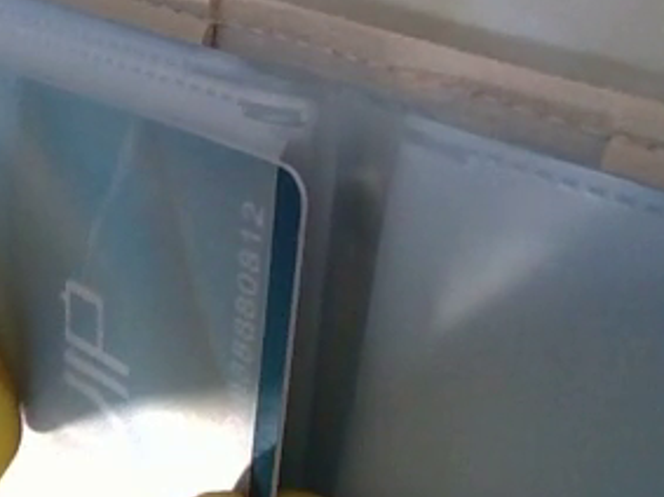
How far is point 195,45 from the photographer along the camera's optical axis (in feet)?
0.318

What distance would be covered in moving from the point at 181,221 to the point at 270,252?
0.011m

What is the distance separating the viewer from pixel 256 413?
9.3cm

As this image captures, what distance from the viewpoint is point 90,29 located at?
0.326ft

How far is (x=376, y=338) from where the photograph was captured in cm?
9.3

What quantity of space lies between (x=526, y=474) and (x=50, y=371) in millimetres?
59

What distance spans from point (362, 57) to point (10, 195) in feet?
0.159

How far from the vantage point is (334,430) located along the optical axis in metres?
0.097

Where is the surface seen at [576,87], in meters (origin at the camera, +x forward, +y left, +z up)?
(0.078, -0.020, 0.013)

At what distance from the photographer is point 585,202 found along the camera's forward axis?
78mm

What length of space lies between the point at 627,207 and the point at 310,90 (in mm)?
33

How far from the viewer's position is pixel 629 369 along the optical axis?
0.255 feet

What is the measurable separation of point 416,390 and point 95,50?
0.049 meters

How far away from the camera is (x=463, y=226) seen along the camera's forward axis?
0.085 meters

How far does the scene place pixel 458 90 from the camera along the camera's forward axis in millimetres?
84

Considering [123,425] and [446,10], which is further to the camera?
[123,425]

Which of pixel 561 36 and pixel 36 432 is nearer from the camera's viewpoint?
pixel 561 36

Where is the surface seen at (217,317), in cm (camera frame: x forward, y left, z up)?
(9.4, 1.2, -0.7)

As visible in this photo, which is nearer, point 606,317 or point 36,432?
point 606,317

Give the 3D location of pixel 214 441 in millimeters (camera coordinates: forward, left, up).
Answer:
(98, 12, -20)
